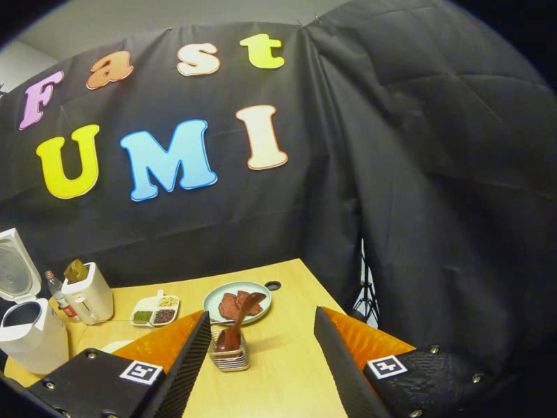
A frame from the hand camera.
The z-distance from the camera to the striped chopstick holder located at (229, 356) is 0.320 meters.
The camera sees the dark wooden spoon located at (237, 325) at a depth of 0.360 meters.
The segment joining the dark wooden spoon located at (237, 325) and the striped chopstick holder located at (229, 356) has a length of 0.073 meters.
